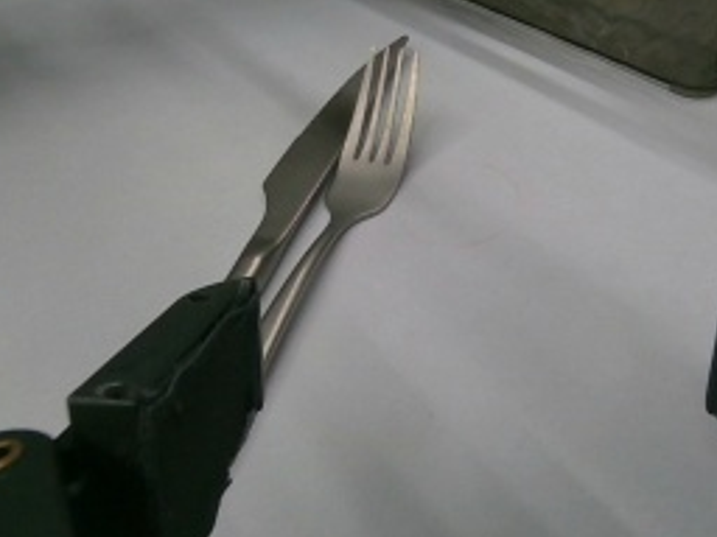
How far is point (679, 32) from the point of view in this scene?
191 millimetres

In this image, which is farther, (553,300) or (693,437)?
(553,300)

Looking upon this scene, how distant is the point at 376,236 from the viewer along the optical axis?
18.7 cm

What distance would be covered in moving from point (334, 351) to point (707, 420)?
0.299 feet

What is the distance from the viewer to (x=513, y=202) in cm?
18.5

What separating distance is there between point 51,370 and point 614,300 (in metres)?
0.155

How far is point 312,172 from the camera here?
0.675 feet

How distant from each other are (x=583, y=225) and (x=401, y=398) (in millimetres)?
75

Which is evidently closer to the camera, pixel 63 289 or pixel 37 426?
pixel 37 426

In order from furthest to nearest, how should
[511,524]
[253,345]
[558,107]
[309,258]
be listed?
[558,107] > [309,258] > [511,524] > [253,345]

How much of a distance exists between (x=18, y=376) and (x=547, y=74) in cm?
20.2

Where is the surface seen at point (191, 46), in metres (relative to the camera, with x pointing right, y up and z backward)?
(-0.078, 0.105, -0.297)

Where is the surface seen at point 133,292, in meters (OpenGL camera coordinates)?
(-0.068, -0.007, -0.193)

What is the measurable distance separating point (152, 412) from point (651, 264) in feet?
0.455

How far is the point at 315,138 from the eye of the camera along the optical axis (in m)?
0.218

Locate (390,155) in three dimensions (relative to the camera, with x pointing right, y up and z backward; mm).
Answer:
(11, 39, -207)

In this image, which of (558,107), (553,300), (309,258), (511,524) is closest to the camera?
(511,524)

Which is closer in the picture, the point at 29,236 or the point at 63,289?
the point at 63,289

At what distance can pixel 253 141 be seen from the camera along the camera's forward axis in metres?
0.234

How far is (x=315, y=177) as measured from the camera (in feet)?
0.670

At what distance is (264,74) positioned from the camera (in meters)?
0.267

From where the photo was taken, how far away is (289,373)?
0.161 meters

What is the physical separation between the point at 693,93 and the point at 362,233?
0.125m
